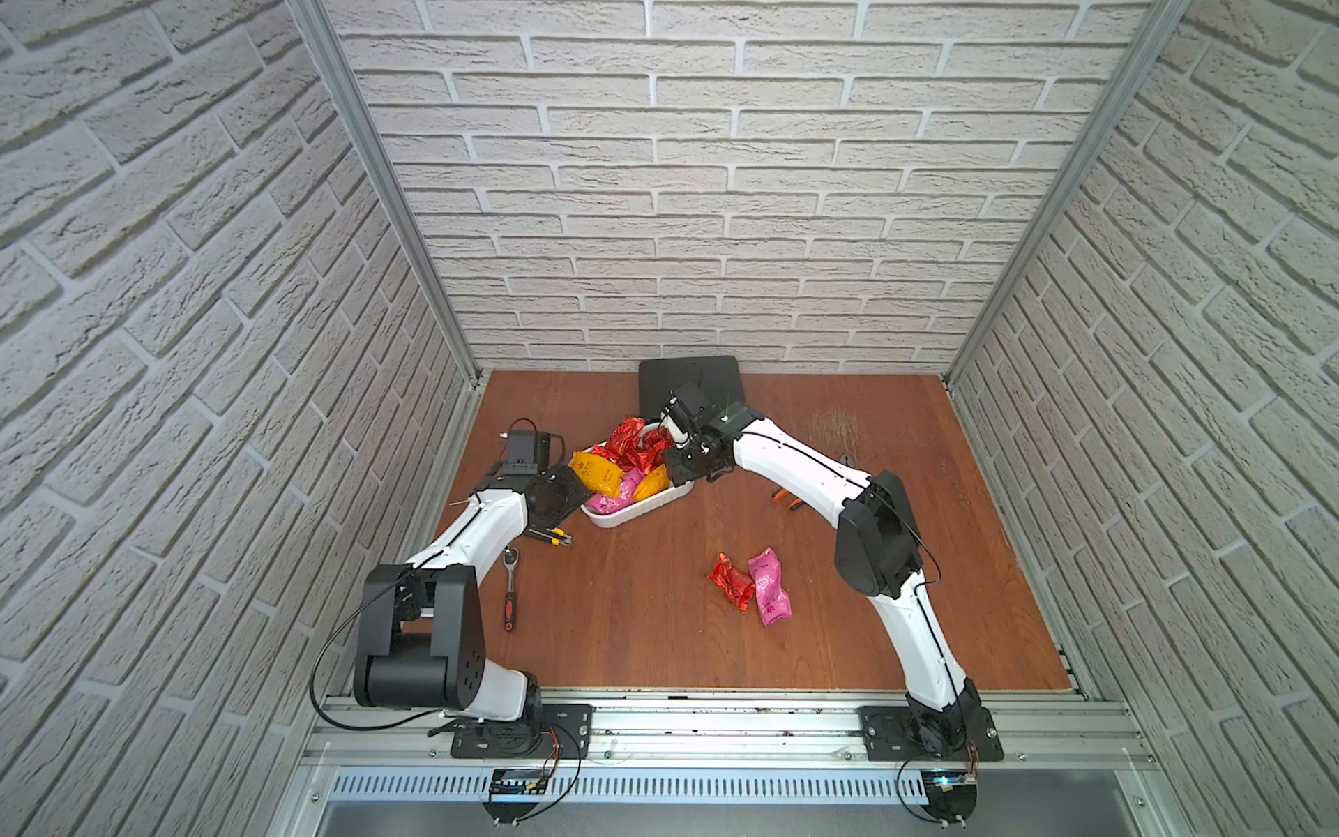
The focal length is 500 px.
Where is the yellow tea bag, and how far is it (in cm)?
(656, 481), 97.2 cm
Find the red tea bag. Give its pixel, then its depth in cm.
(735, 582), 87.1 cm
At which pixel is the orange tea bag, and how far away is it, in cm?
(604, 478), 95.3 cm
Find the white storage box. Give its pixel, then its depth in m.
(604, 519), 0.941 m
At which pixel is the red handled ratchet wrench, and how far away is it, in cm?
(510, 556), 91.9 cm
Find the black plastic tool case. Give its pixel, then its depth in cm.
(720, 378), 120.6 cm
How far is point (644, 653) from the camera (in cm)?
83.1
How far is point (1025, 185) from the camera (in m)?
0.917
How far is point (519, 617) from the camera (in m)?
0.875
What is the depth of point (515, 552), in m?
0.923
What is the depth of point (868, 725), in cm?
75.7
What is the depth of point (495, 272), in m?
1.057
